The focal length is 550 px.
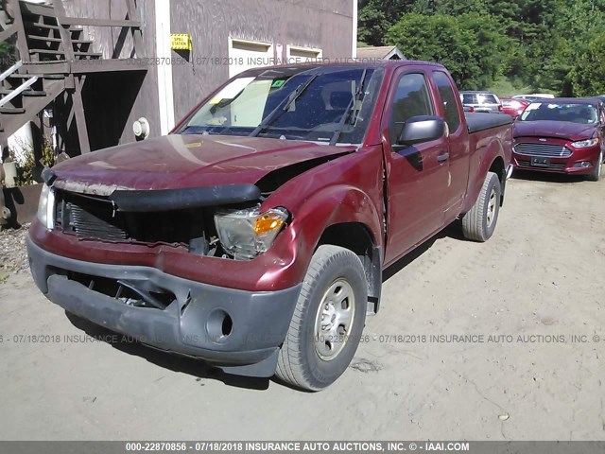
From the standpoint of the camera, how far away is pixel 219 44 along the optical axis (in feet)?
29.1

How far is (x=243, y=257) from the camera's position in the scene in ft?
8.89

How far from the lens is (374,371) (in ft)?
11.6

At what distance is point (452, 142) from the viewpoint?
483cm

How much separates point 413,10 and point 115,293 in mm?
57747

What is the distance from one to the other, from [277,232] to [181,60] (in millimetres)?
6370

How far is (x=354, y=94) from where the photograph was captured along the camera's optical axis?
3930 millimetres

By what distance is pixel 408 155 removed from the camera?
3998 mm

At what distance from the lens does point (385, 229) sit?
12.3 feet

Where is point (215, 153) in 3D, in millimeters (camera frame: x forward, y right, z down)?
(3295, -528, -442)

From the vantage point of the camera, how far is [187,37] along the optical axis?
805 centimetres

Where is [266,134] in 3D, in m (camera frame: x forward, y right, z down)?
(3.86, -0.26, -0.65)

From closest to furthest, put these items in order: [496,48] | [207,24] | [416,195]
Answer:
[416,195] < [207,24] < [496,48]

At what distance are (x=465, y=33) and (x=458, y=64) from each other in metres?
2.46

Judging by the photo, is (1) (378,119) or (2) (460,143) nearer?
(1) (378,119)

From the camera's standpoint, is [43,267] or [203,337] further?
[43,267]

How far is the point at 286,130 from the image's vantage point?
3.86m

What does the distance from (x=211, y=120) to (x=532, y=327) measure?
2.98m

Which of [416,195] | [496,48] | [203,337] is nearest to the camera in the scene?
[203,337]

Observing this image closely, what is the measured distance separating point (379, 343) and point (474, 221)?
2657mm

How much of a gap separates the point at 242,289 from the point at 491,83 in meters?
42.7

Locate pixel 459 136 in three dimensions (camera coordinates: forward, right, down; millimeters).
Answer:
(5016, 1447, -830)

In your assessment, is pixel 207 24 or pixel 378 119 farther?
pixel 207 24
